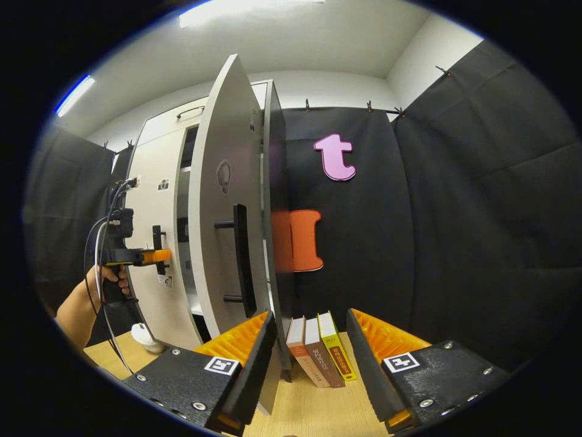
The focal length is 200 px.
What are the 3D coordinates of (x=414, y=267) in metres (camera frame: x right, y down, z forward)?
(0.563, 0.254, 0.729)

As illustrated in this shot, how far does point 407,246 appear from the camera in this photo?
2.483ft

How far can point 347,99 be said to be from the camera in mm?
1513

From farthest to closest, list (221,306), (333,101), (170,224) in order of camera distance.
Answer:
(333,101)
(170,224)
(221,306)

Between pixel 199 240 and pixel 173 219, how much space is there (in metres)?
0.376

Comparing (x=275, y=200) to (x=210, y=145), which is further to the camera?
(x=275, y=200)

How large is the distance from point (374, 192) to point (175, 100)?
8.510ft

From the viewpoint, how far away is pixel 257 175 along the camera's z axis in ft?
1.436

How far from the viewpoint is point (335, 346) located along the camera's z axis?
0.383 m

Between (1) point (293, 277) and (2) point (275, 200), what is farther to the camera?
(1) point (293, 277)

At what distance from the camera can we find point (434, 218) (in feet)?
2.119

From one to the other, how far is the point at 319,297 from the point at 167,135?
0.970 m

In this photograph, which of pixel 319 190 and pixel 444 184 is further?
pixel 319 190

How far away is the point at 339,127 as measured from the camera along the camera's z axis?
0.932 meters

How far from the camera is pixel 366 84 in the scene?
1.541m

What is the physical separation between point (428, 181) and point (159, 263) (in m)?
1.047

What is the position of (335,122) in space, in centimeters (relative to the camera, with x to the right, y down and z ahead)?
(23.6, -60.7, 93.9)

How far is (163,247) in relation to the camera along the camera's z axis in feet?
1.521

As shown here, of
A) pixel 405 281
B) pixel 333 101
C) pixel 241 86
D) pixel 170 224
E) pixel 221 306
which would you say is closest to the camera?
pixel 221 306

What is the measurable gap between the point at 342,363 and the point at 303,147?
1033 mm

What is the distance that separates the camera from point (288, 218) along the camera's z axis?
0.711 m

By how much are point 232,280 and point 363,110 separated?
1.202 metres

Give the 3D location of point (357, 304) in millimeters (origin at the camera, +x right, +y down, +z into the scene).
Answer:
(300, 452, 777)
